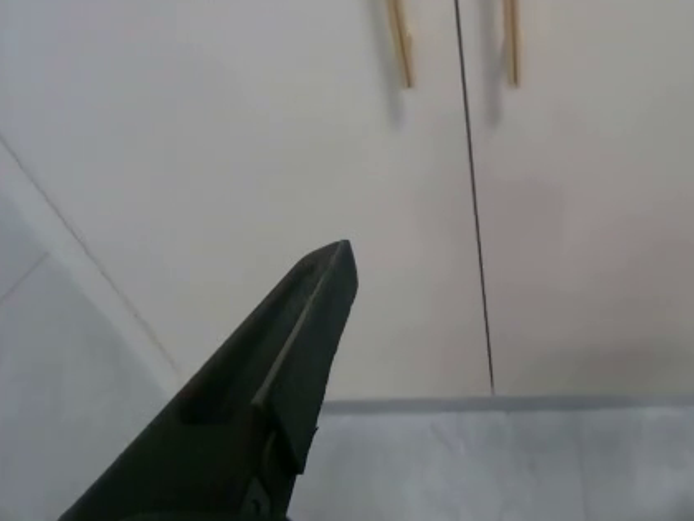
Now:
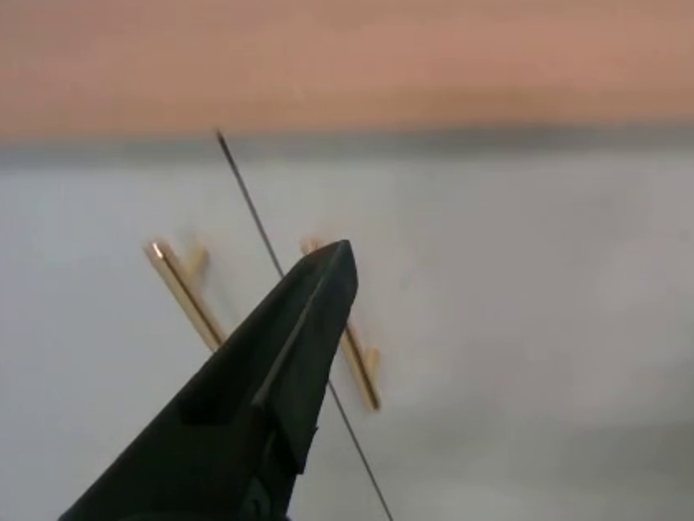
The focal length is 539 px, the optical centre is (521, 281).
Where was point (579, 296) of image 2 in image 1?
out of view
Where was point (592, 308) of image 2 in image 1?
out of view
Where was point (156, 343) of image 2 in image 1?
[344, 13]
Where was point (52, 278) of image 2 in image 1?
out of view
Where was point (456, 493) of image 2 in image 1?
[556, 251]
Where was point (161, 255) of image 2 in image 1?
out of view
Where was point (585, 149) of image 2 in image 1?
out of view
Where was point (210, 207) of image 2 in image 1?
out of view
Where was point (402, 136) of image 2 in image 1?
out of view
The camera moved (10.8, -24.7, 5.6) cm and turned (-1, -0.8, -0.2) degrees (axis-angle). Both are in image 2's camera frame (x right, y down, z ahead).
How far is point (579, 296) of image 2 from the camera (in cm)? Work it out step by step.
Match in image 1: out of view, so can't triangulate
Depth ≈ 32.1 cm
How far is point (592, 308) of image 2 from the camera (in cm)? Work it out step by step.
Match in image 1: out of view, so can't triangulate
Depth ≈ 32.9 cm
